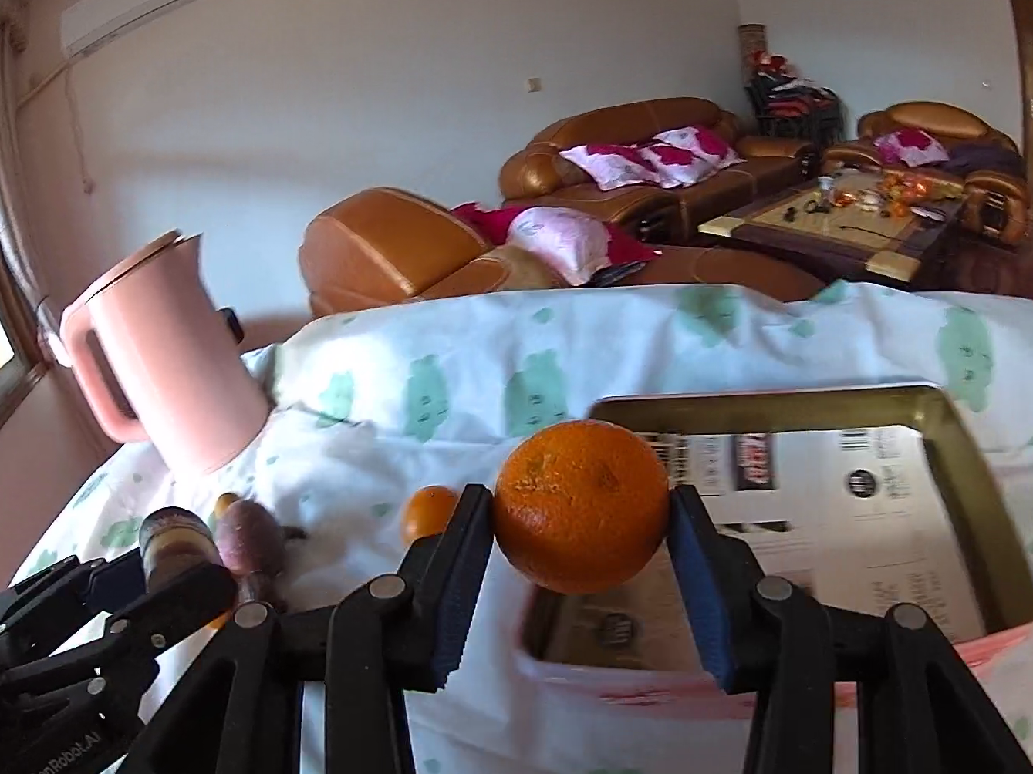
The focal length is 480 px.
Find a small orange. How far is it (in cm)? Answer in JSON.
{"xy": [427, 513], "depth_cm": 23.1}
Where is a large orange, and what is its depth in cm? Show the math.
Position in the image: (581, 496)
Endpoints: (493, 507), (668, 507)
Size in the image = 668 − 493 = 175 px
Real size ≈ 4.2 cm
Distance = focal length × real size ÷ size in the image = 480 × 4.2 ÷ 175 = 11.5 cm
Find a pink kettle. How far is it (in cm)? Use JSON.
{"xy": [187, 384], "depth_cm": 31.9}
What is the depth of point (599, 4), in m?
2.505
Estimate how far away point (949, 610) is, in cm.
14.0
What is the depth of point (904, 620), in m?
0.060
